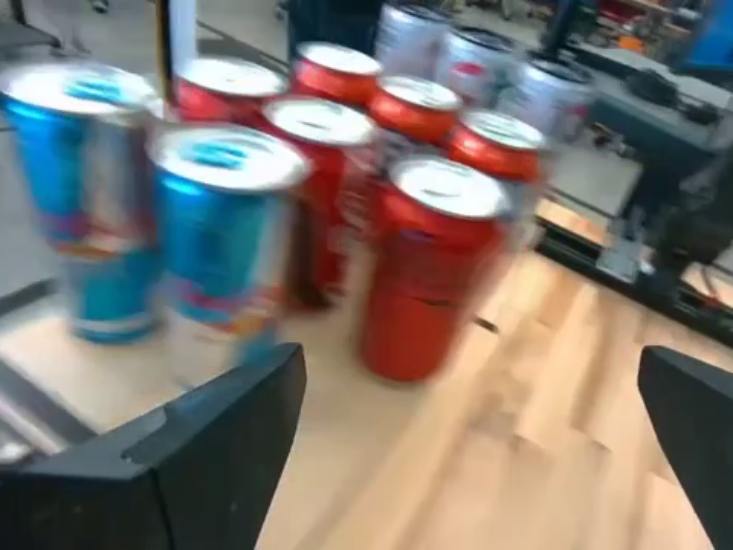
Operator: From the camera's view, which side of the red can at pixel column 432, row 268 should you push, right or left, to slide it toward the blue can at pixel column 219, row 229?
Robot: Right.
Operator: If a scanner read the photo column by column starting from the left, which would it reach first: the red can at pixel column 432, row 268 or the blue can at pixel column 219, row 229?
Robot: The blue can.
